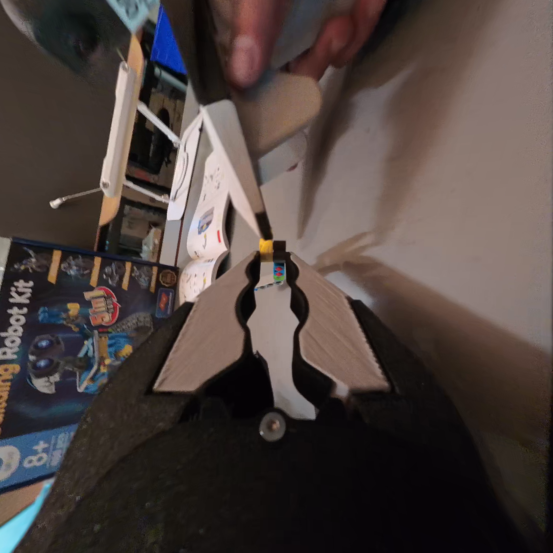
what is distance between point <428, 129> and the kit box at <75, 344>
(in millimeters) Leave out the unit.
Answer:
474
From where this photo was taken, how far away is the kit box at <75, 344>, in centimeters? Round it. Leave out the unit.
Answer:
34
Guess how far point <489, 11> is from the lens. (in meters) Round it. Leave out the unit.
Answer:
0.11
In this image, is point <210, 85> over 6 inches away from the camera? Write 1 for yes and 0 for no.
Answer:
0
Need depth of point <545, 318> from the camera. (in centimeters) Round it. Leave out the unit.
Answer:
8
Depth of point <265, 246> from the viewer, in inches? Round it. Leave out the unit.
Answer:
5
